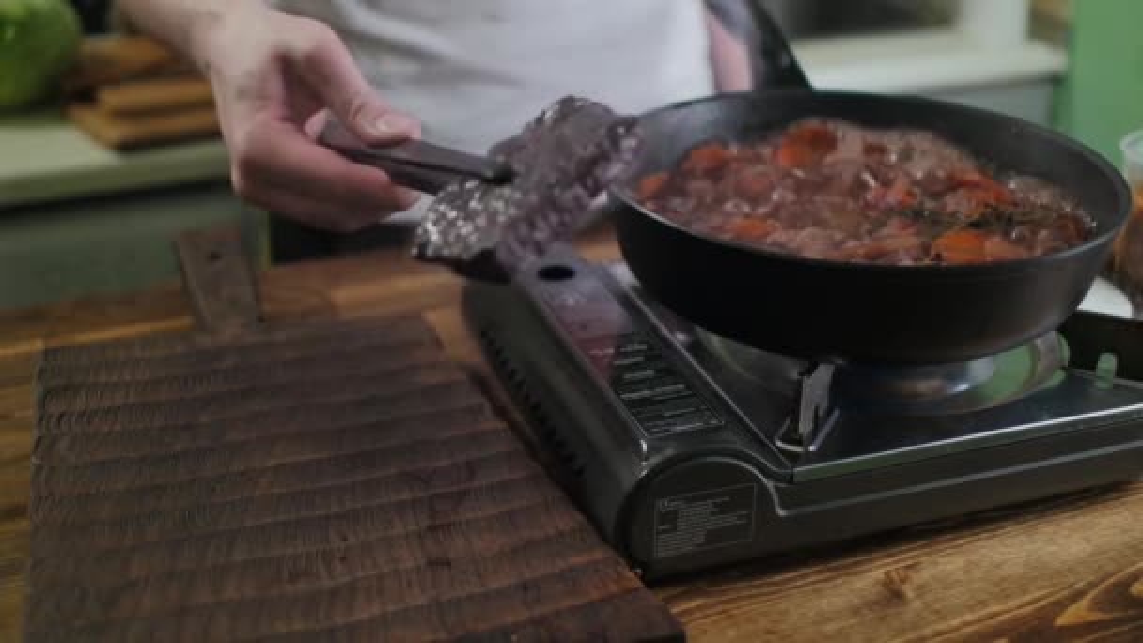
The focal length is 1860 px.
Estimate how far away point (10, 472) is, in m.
0.987
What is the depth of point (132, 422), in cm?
97.3
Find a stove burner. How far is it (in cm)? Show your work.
Pixel: (903, 376)
Opposite edges: (696, 335), (1049, 380)
Span in the image = √((1049 − 696)² + (380 − 335)²) = 356 px
Actual span ≈ 18.5 cm
Depth = focal length × actual span / span in the image = 1860 × 18.5 / 356 = 96.7 cm
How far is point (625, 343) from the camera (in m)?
0.998
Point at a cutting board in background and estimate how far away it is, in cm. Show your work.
Pixel: (138, 94)
Opposite edges: (70, 76), (217, 117)
Span in the image = √((217 − 70)² + (117 − 76)²) = 153 px
Actual span ≈ 12.9 cm
Depth = focal length × actual span / span in the image = 1860 × 12.9 / 153 = 156.8 cm
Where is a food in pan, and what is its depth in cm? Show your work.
Pixel: (863, 198)
Opposite edges: (641, 179), (1093, 224)
Span in the image = √((1093 − 641)² + (224 − 179)²) = 454 px
Actual span ≈ 24.4 cm
Depth = focal length × actual span / span in the image = 1860 × 24.4 / 454 = 100.0 cm
